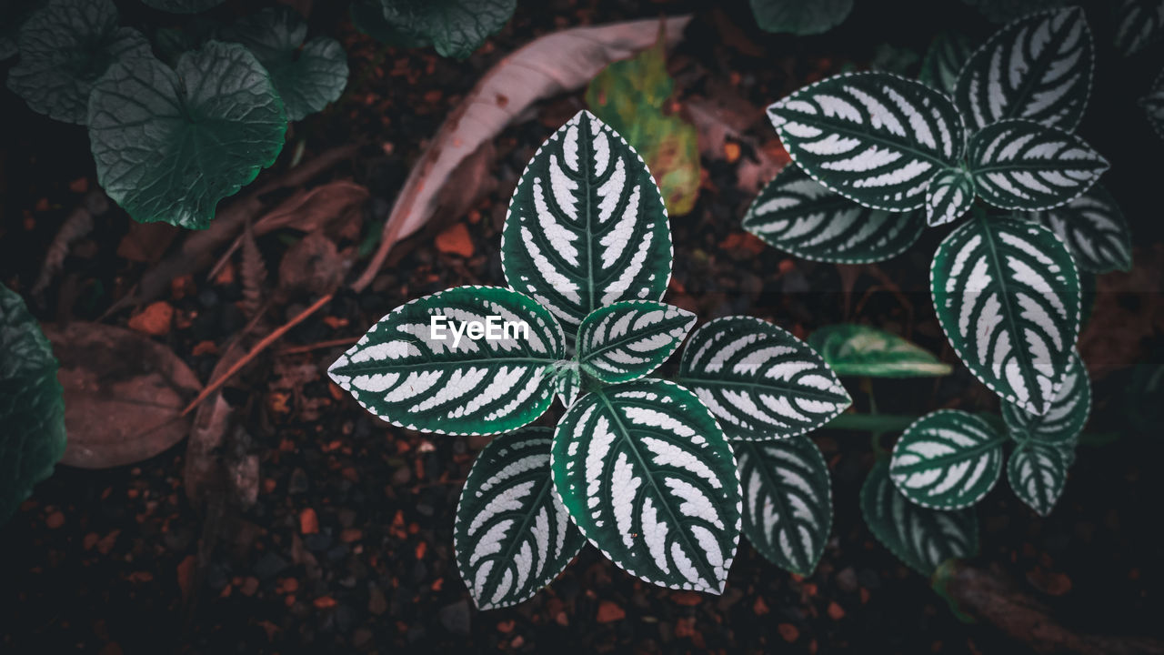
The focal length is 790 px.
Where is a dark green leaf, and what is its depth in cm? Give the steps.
Position in the image: (184, 132)
Endpoints: (98, 171), (273, 90)
Size in the image = √((273 − 98)² + (171 − 90)²) = 193 px
Actual size ≈ 4.7 cm
Distance from the camera = focal length × actual size / size in the image = 790 × 4.7 / 193 = 19.2 cm
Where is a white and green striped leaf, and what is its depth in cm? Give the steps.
Position in the image: (460, 368)
Endpoints: (332, 376), (565, 352)
Size in the image = √((565 − 332)² + (376 − 352)²) = 234 px
Actual size ≈ 4.9 cm
Distance from the camera = focal length × actual size / size in the image = 790 × 4.9 / 234 = 16.5 cm
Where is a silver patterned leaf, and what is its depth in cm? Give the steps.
Position in the image: (586, 225)
Endpoints: (572, 337), (588, 113)
Size in the image = √((588 − 572)² + (337 − 113)²) = 225 px
Actual size ≈ 4.9 cm
Distance from the camera = focal length × actual size / size in the image = 790 × 4.9 / 225 = 17.2 cm
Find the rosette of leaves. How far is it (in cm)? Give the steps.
Position in the image: (607, 395)
Endpoints: (461, 287), (810, 570)
Size in the image = √((810 − 461)² + (570 − 287)²) = 449 px
Actual size ≈ 9.8 cm
Distance from the camera = focal length × actual size / size in the image = 790 × 9.8 / 449 = 17.2 cm
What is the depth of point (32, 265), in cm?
23.6
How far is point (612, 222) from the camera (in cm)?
17.1
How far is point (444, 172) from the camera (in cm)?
24.2
